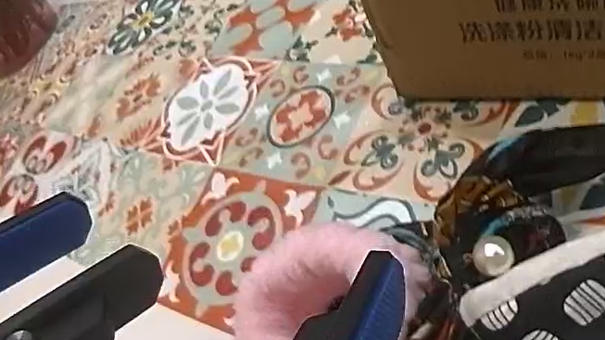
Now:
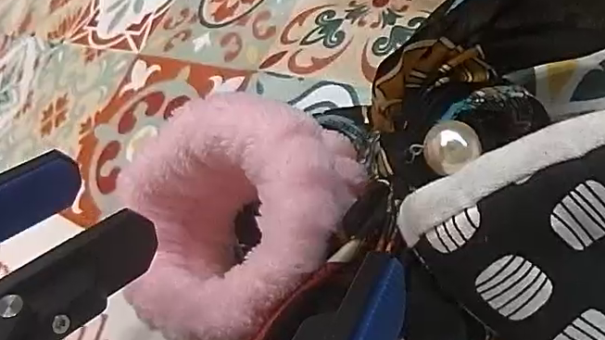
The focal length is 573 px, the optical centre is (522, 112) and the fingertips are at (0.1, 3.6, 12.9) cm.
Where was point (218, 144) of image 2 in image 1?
[327, 260]
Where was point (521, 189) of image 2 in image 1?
[544, 288]
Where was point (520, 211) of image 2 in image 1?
[544, 301]
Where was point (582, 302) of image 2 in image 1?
out of view
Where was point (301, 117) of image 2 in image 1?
[379, 233]
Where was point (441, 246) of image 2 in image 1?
[491, 326]
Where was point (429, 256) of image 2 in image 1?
[482, 332]
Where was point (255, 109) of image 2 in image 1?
[351, 231]
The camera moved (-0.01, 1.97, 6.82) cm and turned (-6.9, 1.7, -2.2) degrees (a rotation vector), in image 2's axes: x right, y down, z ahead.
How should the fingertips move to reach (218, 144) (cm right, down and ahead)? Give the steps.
Match in image 1: (327, 260)
Lens distortion: too large to triangulate
Depth by eye ≈ 14.0 cm
Right of the camera ≈ -8.3 cm
Down from the camera ≈ 0.9 cm
From the fingertips = (right, down, depth) − fingertips = (-8.3, 0.9, 14.0) − (0.1, 3.6, 12.9) = (-8.4, -2.7, 1.1) cm
If I closed now, would that point be between the fingertips? no
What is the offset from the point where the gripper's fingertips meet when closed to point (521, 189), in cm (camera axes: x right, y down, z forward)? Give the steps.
Match in image 1: (544, 288)
Lens distortion: too large to triangulate
Depth by eye ≈ 12.9 cm
Right of the camera = (x − centre x) × depth / focal length = (521 − 522) × 12.9 / 573 = 0.0 cm
Down from the camera = (y − centre y) × depth / focal length = (189 − 112) × 12.9 / 573 = 1.7 cm
From the fingertips = (right, down, depth) − fingertips = (0.0, 1.7, 12.9) − (0.1, 3.6, 12.9) = (-0.1, -1.9, 0.0) cm
If I closed now, would that point be between the fingertips? no
